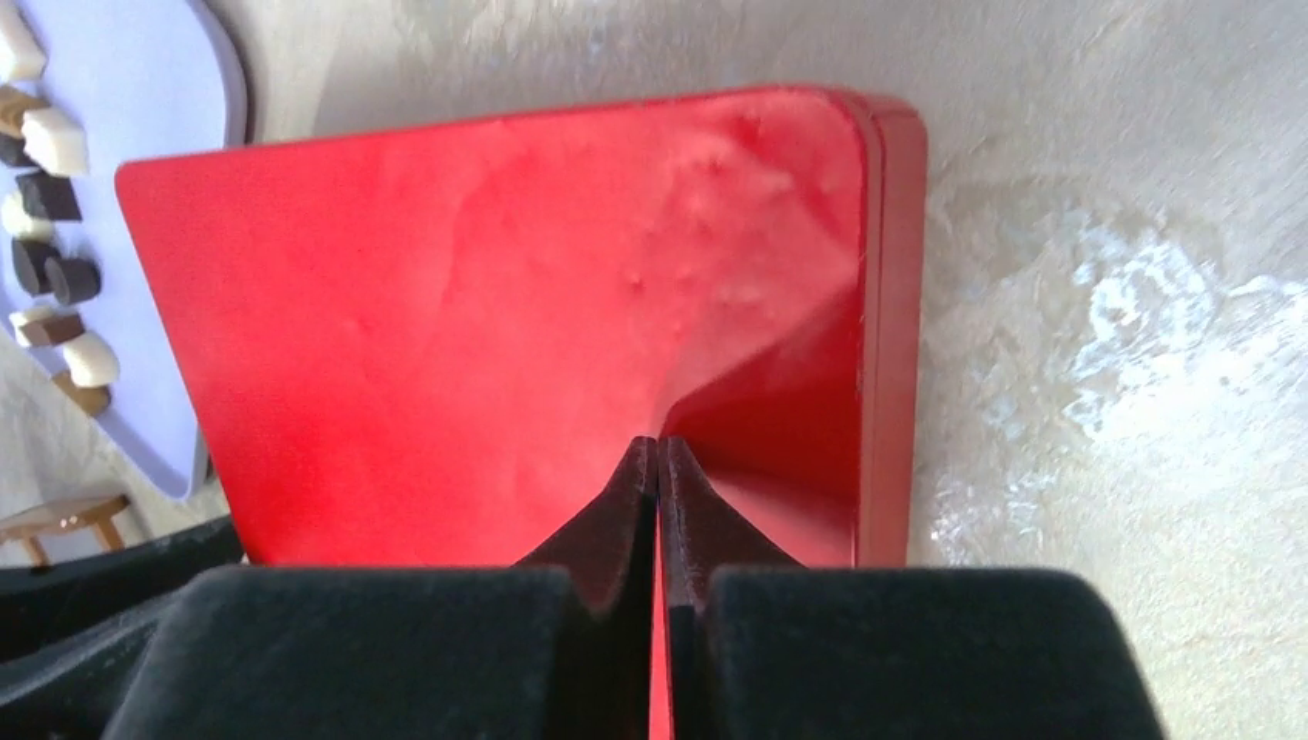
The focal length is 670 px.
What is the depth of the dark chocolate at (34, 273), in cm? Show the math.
True size ≈ 3.2 cm
Opposite edges: (34, 241), (34, 295)
Apparent size = 295 - 241 = 54 px
Depth = focal length × true size / apparent size = 670 × 3.2 / 54 = 39.7 cm
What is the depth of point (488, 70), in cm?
21.9
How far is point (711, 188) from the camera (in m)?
0.124
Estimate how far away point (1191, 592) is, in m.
0.172
